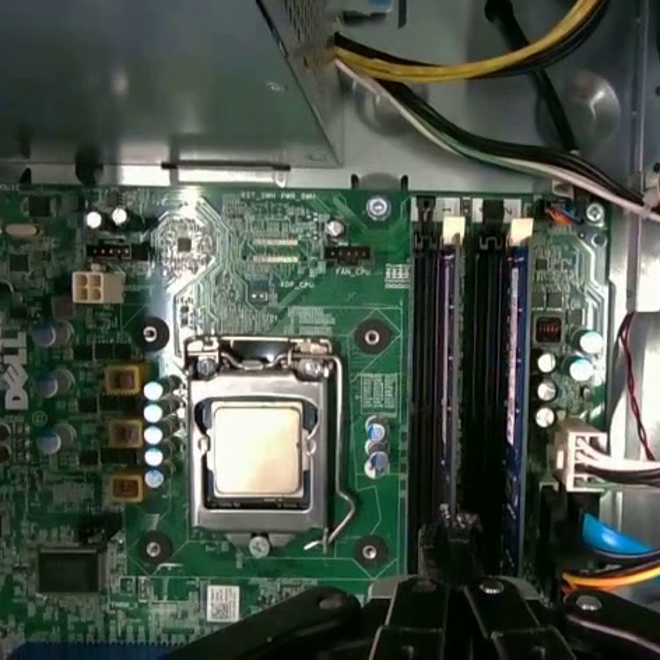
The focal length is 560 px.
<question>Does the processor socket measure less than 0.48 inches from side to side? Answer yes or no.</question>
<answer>no</answer>
